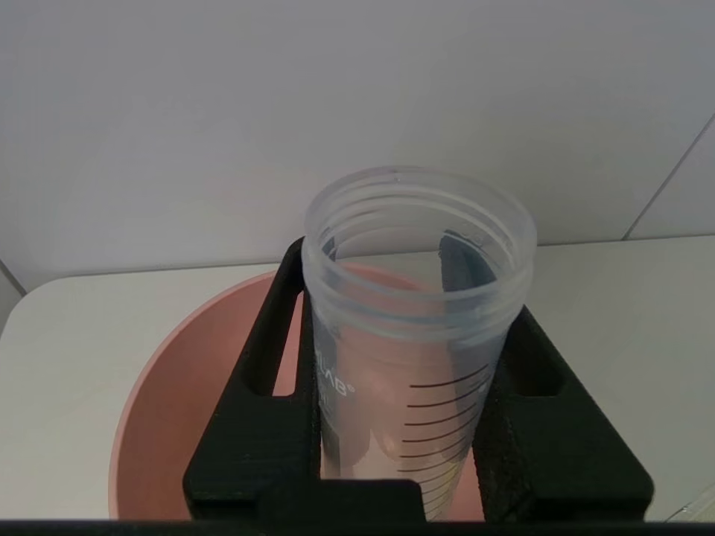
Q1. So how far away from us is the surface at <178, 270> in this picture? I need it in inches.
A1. The surface at <178, 270> is at a depth of 11.9 in.

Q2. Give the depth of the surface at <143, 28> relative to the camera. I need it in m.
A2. The surface at <143, 28> is at a depth of 0.185 m.

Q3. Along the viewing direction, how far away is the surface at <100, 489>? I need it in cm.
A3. The z-distance from the camera to the surface at <100, 489> is 22.8 cm.

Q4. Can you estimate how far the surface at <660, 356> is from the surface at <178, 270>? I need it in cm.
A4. Straight-line distance, the surface at <178, 270> to the surface at <660, 356>: 29.8 cm.

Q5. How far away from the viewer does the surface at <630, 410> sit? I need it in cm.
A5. The camera sees the surface at <630, 410> at a depth of 26.7 cm.

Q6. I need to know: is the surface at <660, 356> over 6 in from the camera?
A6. Yep

